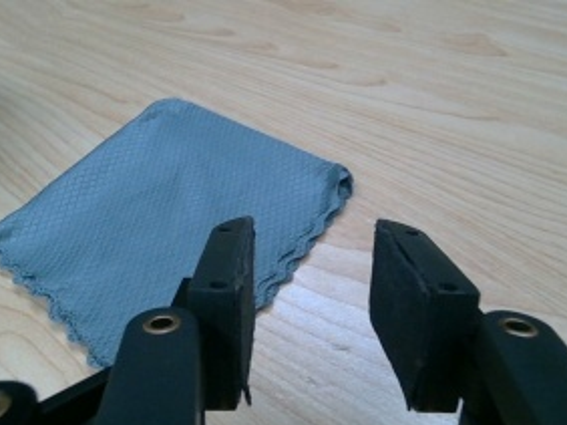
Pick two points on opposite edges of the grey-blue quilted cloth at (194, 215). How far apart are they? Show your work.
Physical span ≈ 12.5 cm
Edges: (57, 320), (286, 146)
Span in pixels = √((286 - 57)² + (320 - 146)²) = 288 px
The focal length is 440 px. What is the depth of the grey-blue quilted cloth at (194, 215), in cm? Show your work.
Distance = focal length × physical span / span in pixels = 440 × 12.5 / 288 = 19.1 cm
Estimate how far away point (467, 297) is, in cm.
6.9
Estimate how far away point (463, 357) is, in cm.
7.3
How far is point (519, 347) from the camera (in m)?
0.062
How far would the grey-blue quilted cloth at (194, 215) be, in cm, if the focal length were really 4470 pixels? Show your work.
Distance = focal length × physical span / span in pixels = 4470 × 12.5 / 288 = 194.0 cm
